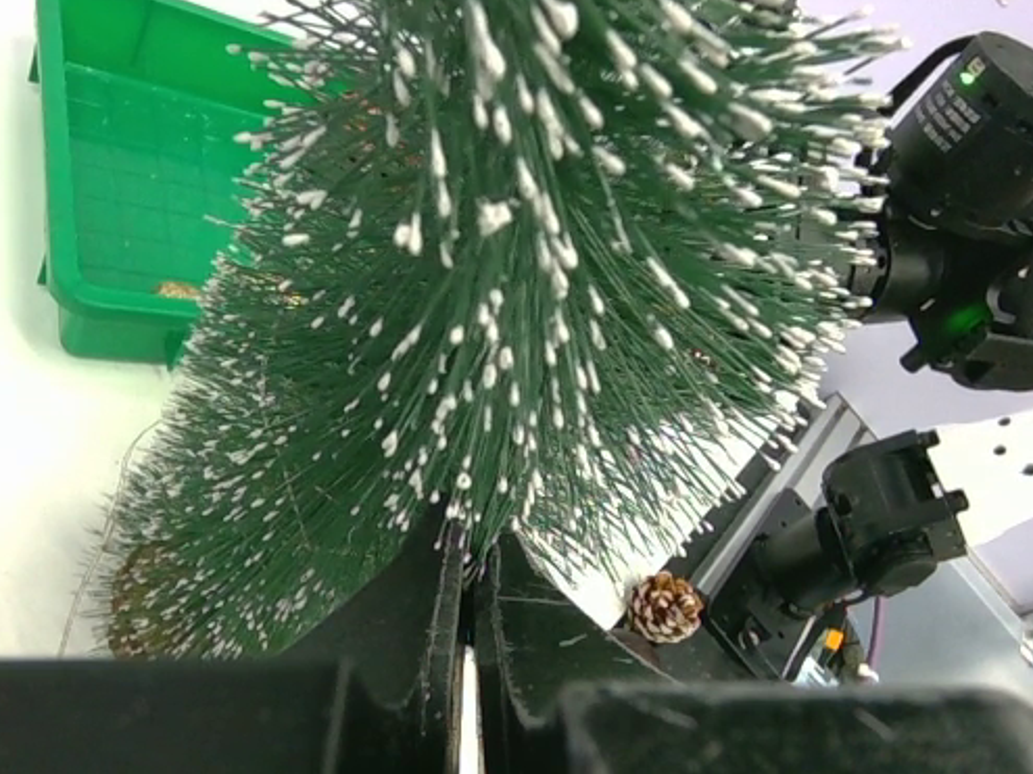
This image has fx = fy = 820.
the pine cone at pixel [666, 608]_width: 4.8 cm
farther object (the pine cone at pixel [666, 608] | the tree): The pine cone
